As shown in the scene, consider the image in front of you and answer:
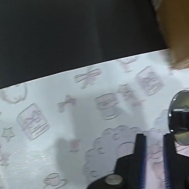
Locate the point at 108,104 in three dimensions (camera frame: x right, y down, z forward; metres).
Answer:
(0.020, 0.013, 0.288)

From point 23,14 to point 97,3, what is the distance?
0.408 feet

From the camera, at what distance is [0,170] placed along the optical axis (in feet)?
0.806

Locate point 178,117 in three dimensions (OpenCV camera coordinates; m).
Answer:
(0.055, 0.016, 0.126)

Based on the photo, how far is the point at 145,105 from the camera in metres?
0.294

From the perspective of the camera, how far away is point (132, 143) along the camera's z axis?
11.06 inches

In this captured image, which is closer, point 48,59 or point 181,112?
point 181,112

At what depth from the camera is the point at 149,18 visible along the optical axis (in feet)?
1.074

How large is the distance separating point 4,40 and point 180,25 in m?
0.264

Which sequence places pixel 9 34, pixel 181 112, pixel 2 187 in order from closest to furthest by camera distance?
pixel 181 112, pixel 2 187, pixel 9 34

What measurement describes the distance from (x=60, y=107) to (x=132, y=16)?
7.44 inches

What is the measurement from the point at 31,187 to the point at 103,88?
0.566 feet

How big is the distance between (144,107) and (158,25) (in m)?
0.148

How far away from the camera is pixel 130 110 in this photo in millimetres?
290

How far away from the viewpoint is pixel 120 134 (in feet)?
0.921

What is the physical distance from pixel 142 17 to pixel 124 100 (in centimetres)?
14.9

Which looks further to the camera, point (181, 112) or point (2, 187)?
point (2, 187)

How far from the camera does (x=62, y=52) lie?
29.3 centimetres

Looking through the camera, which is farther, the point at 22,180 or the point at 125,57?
the point at 125,57

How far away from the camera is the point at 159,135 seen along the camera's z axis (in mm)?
288

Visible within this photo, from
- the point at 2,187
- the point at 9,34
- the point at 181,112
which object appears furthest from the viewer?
the point at 9,34

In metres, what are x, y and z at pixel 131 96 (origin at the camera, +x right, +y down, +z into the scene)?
(0.054, 0.004, 0.294)

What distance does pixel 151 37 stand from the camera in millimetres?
320
